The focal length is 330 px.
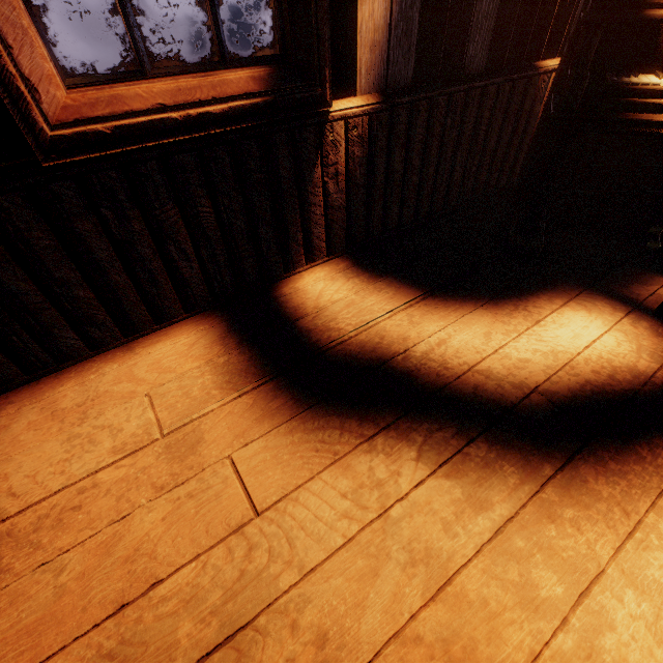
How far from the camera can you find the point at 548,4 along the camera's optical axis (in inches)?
81.1

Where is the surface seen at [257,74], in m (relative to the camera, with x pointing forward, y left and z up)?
(1.36, 0.30, 1.05)

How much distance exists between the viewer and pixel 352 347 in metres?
1.65

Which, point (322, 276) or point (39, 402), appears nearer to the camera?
point (39, 402)

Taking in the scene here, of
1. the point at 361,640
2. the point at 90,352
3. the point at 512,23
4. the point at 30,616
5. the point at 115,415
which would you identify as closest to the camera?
the point at 361,640

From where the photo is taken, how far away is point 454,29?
180cm

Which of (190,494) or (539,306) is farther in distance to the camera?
(539,306)

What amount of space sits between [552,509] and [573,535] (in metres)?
0.08

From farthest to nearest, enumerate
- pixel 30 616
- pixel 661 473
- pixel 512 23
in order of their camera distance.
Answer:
pixel 512 23, pixel 661 473, pixel 30 616

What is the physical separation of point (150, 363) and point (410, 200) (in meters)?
1.92

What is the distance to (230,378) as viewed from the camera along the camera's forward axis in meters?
1.53

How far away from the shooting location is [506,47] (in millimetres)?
2062

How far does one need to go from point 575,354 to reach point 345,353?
108cm

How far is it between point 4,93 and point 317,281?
4.72 ft

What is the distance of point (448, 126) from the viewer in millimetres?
2115

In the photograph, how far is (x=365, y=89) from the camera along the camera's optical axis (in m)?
1.71

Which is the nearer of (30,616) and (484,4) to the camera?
(30,616)

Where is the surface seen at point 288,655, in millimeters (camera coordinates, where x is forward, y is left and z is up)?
(877, 114, -857)

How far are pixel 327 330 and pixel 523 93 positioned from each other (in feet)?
7.38

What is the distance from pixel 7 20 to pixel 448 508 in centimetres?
197

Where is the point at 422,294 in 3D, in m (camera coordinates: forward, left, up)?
(1.91, -0.52, 0.21)

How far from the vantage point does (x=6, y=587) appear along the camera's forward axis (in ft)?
3.29

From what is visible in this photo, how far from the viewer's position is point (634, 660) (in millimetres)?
847
